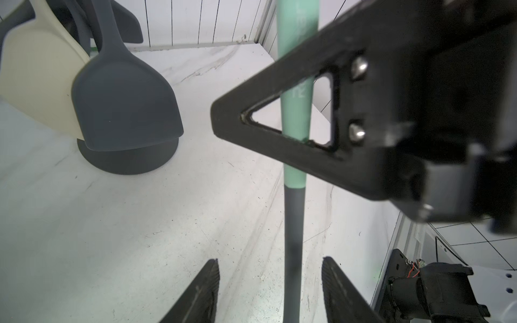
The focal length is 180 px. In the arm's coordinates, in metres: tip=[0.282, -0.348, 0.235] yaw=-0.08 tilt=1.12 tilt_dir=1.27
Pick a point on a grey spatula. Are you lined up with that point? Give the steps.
Grey spatula: pixel (126, 97)
Where the gripper would land if lowered vertically: (203, 284)
Gap right in the image: about -0.128 m
Gap up in the image: about 0.145 m
Image right, in the arm's axes = (cos(yaw), sin(yaw)) = (cos(-0.08), sin(-0.08)) = (0.997, -0.080)
Image up, in the arm's axes = (-sin(yaw), cos(yaw)) = (0.080, 0.997)
Move = gap right * image right + gap up * image up = -0.128 * (0.997, -0.080) + 0.145 * (0.080, 0.997) = (-0.116, 0.155) m
Target = tip + move = (0.282, -0.348) + (-0.116, 0.155) = (0.166, -0.193) m
Length of the move = sqrt((-0.116)^2 + 0.155^2) = 0.194 m
Lined up (within 0.02 m)? 0.194 >= 0.02, so no
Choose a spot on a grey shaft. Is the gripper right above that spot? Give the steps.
Grey shaft: pixel (293, 223)
Where the gripper would land if lowered vertically: (203, 284)
Gap right in the image: about 0.008 m
Gap up in the image: about 0.017 m
Image right, in the arm's axes = (cos(yaw), sin(yaw)) = (cos(-0.08), sin(-0.08)) = (0.997, -0.080)
Image up, in the arm's axes = (-sin(yaw), cos(yaw)) = (0.080, 0.997)
Move = gap right * image right + gap up * image up = 0.008 * (0.997, -0.080) + 0.017 * (0.080, 0.997) = (0.009, 0.016) m
Target = tip + move = (0.282, -0.348) + (0.009, 0.016) = (0.291, -0.332) m
Length of the move = sqrt(0.009^2 + 0.016^2) = 0.018 m
Lined up (within 0.02 m)? 0.018 < 0.02, so yes
